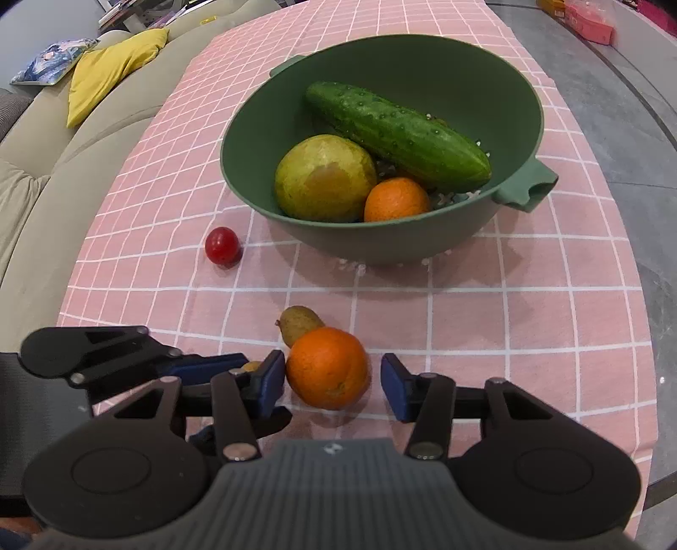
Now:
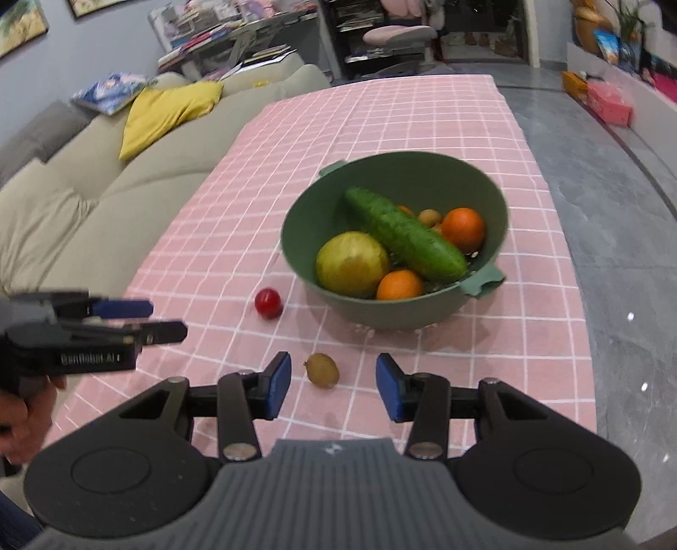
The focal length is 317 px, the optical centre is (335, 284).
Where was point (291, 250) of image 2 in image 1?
[237, 170]
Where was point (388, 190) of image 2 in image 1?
[363, 85]
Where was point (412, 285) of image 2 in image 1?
[413, 198]
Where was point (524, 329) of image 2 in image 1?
[563, 251]
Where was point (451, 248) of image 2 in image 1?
[466, 141]
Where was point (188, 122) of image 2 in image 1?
[133, 73]
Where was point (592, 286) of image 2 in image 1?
hidden
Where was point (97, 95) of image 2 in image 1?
[37, 70]
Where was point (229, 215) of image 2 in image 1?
[175, 152]
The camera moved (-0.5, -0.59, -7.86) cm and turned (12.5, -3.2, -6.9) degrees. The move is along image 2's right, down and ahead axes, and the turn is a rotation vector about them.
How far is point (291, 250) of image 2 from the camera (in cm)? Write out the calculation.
Match in image 1: (237, 170)
Lens distortion: too large to triangulate
Depth by eye ≈ 27.3 cm
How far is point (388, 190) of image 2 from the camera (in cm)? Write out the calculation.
Match in image 1: (363, 85)
Lens distortion: too large to triangulate
Depth by eye ≈ 33.2 cm
